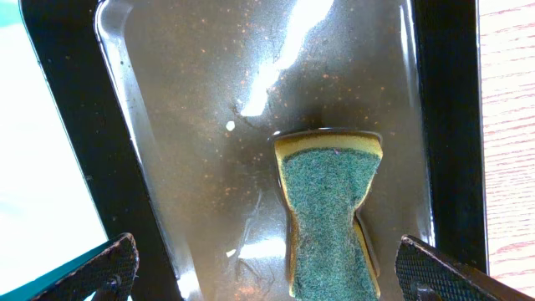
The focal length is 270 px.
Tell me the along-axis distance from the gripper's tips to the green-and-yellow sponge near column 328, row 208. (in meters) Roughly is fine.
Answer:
Around 0.05 m to go.
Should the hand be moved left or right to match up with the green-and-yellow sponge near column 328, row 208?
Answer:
The answer is right.
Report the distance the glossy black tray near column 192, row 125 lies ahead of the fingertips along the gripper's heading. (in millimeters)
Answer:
83 mm or so.
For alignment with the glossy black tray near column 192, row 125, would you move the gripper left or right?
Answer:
Left, no doubt.
